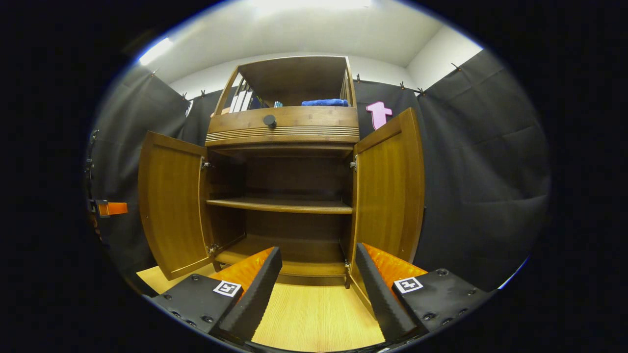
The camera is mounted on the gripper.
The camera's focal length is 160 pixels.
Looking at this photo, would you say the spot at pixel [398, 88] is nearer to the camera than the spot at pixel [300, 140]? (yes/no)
No

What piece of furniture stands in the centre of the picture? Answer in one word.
Cabinet

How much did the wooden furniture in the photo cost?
The photo doesn't show what it cost, so I can't tell.

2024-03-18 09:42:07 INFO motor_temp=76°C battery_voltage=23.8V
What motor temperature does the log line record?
The log line records a motor temperature of 76°C.

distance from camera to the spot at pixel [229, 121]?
151 mm

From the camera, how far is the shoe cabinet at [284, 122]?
144 mm

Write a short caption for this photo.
Robot gripper facing an open wooden cabinet

